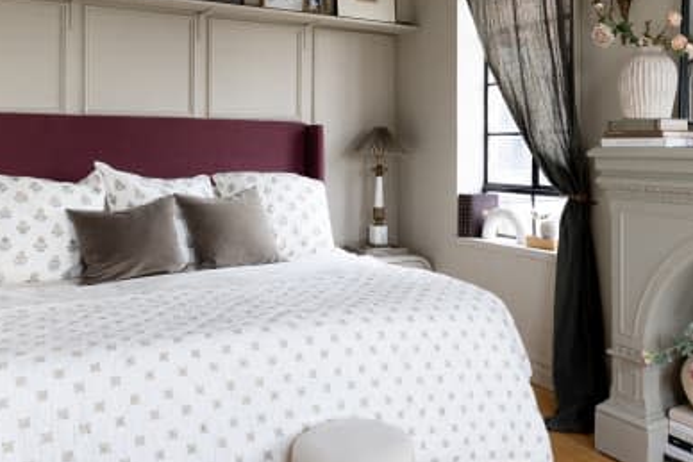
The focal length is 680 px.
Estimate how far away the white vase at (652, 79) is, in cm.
271.5
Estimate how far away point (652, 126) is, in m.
2.707
